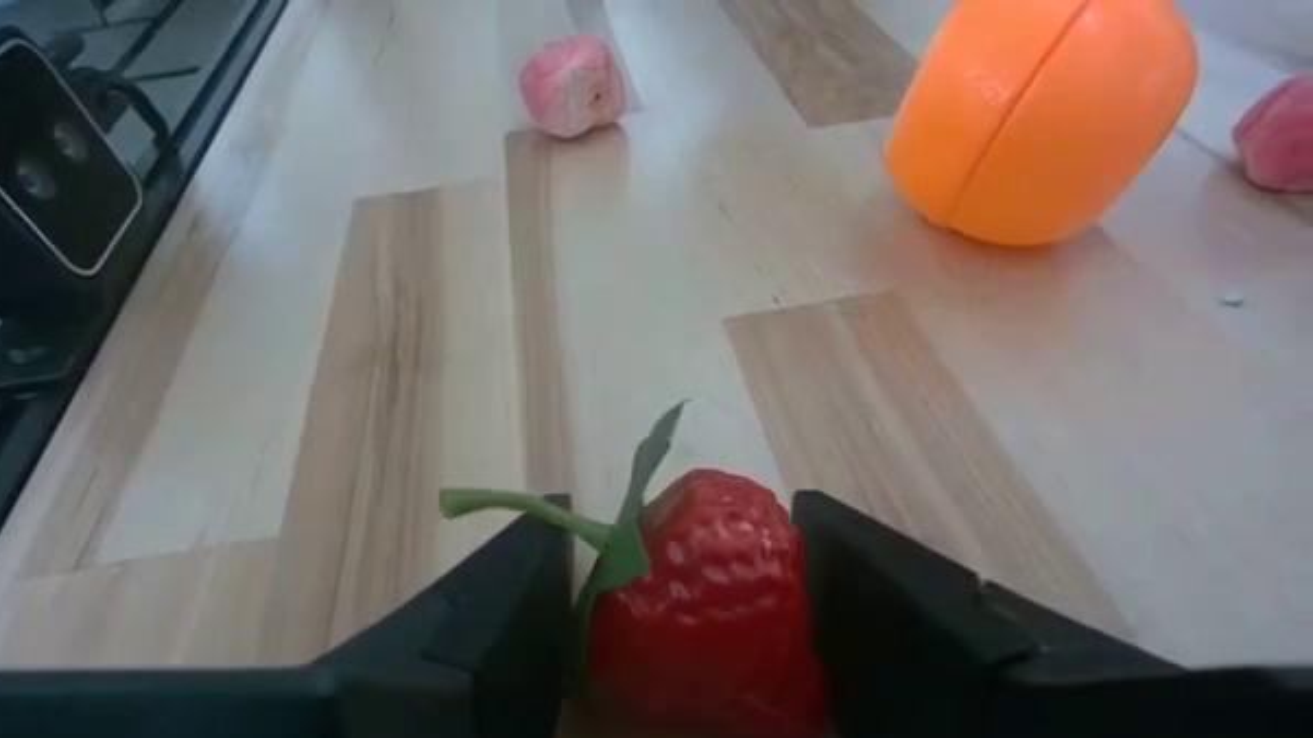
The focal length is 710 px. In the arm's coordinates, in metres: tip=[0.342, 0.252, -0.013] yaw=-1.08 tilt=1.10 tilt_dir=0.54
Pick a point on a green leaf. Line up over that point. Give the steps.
Green leaf: pixel (619, 525)
Where the gripper would land: (686, 519)
Gap right in the image ~ -0.009 m
Gap up in the image ~ -0.010 m
Image right, in the arm's axes = (cos(yaw), sin(yaw)) = (cos(-1.08), sin(-1.08)) = (0.471, -0.882)
Image up, in the arm's axes = (-sin(yaw), cos(yaw)) = (0.882, 0.471)
Move = gap right * image right + gap up * image up = -0.009 * (0.471, -0.882) + (-0.010) * (0.882, 0.471) = (-0.013, 0.003) m
Target = tip + move = (0.342, 0.252) + (-0.013, 0.003) = (0.329, 0.255) m
Distance to move = sqrt((-0.013)**2 + 0.003**2) = 0.013 m
Lined up to begin with (within 0.02 m)? 0.013 < 0.02, so yes
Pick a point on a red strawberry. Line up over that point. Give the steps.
Red strawberry: pixel (706, 612)
Where the gripper would land: (686, 519)
Gap right in the image ~ 0.002 m
Gap up in the image ~ -0.022 m
Image right, in the arm's axes = (cos(yaw), sin(yaw)) = (cos(-1.08), sin(-1.08)) = (0.471, -0.882)
Image up, in the arm's axes = (-sin(yaw), cos(yaw)) = (0.882, 0.471)
Move = gap right * image right + gap up * image up = 0.002 * (0.471, -0.882) + (-0.022) * (0.882, 0.471) = (-0.018, -0.012) m
Target = tip + move = (0.342, 0.252) + (-0.018, -0.012) = (0.324, 0.240) m
Distance to move = sqrt((-0.018)**2 + (-0.012)**2) = 0.022 m
Lined up to begin with (within 0.02 m)? 0.022 >= 0.02, so no
